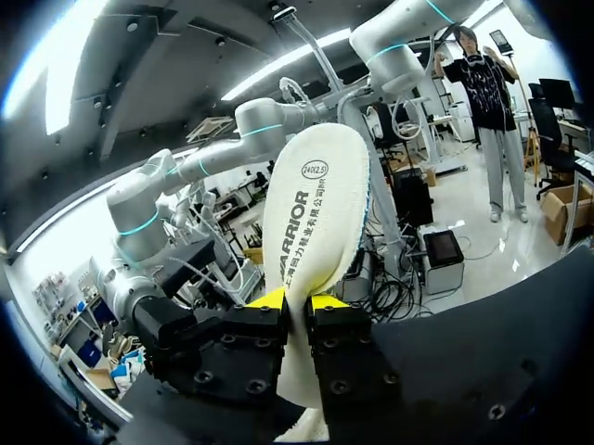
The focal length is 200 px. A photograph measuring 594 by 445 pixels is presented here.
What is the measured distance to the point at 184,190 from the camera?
1.257 m

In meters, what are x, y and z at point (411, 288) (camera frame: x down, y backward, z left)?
(0.412, -0.953, -0.655)

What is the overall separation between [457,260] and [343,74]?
5.442m

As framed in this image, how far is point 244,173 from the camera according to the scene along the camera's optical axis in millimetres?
6435

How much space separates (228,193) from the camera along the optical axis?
580.3 cm

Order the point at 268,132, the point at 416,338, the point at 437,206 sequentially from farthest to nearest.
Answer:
the point at 437,206, the point at 268,132, the point at 416,338

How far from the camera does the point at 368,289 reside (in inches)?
41.22

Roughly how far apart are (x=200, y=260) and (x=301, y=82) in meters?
4.658

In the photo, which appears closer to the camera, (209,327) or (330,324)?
(330,324)

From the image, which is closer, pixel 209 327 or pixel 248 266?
pixel 209 327

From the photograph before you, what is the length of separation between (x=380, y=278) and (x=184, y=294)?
1.904 metres

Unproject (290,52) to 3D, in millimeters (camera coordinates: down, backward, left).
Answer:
(-2510, -2180, 133)

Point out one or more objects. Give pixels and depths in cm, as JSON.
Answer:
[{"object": "insole", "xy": [316, 205], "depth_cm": 10.5}]

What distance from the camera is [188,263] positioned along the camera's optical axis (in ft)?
3.728

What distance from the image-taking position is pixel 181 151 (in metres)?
4.668

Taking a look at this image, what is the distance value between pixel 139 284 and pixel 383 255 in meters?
1.227

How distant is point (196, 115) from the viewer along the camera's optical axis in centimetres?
411.0

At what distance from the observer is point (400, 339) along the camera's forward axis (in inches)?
9.22
